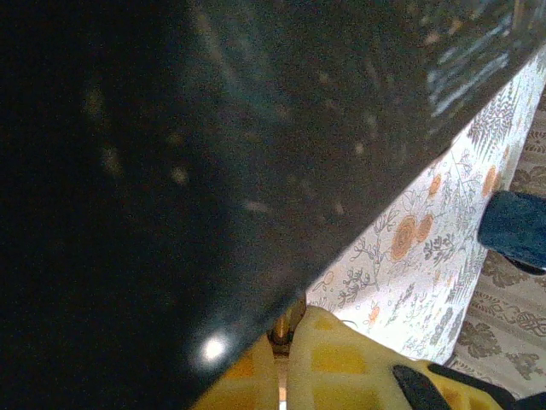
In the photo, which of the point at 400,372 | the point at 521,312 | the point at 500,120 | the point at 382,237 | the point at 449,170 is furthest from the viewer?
the point at 521,312

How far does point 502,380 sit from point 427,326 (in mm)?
295

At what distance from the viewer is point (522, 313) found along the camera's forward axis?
1.755 ft

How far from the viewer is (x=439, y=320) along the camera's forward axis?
0.438 meters

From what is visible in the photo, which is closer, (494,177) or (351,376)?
(351,376)

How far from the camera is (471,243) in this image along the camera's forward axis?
430mm

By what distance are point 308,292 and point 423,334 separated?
0.284 meters

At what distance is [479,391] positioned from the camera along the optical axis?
141 mm

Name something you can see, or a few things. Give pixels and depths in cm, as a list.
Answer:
- padlock [287, 323]: 8.4 cm

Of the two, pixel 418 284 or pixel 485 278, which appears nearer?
pixel 418 284

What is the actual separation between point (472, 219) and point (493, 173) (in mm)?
66

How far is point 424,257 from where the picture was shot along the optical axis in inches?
12.39

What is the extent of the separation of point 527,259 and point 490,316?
8.36 inches

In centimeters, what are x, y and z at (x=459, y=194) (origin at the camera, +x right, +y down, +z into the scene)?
(18.6, -1.1, 33.5)

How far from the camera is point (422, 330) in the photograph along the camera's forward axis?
38.9cm

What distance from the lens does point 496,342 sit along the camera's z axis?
56.2cm

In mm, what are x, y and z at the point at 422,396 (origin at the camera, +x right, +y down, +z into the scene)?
(24, 31, 54)

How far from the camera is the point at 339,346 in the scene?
0.232 feet
